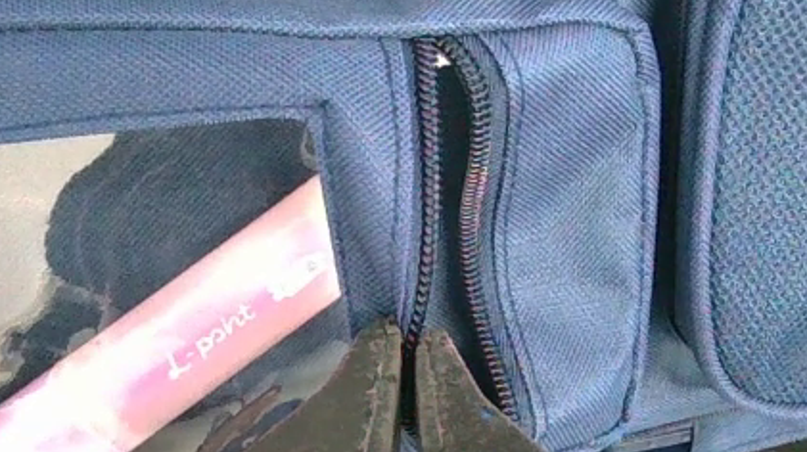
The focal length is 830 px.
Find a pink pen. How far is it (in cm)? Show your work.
Pixel: (140, 353)
Edge pixels: (119, 319), (186, 410)
Size in the image = sqrt((186 - 119)^2 + (410 - 319)^2) = 113 px
True size: about 2.2 cm
Distance = focal length * true size / size in the image = 830 * 2.2 / 113 = 16.2 cm
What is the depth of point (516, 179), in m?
0.163
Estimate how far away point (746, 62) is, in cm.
16.0
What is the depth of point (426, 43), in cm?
15.3
